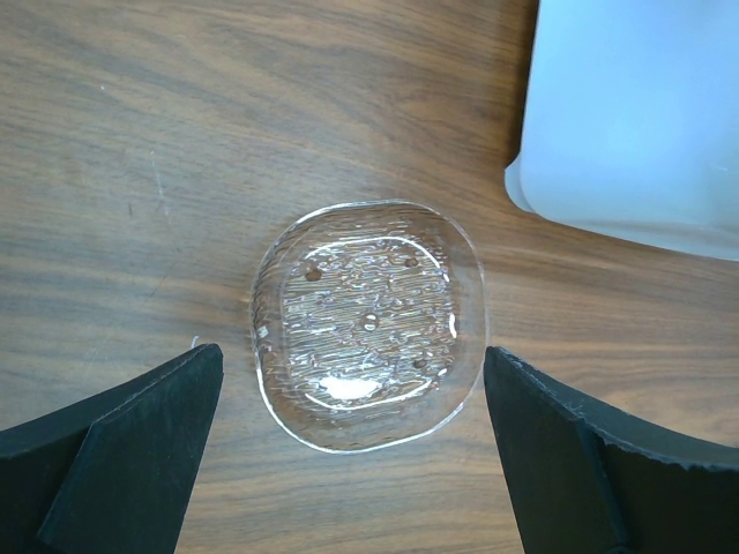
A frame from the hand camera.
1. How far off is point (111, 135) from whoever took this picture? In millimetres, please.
222 millimetres
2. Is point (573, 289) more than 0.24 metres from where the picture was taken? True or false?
True
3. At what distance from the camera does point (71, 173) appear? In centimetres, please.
21.7 centimetres
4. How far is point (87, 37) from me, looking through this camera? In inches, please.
8.5 inches
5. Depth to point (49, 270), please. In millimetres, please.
217 millimetres
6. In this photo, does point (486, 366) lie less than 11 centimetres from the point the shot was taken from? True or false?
False
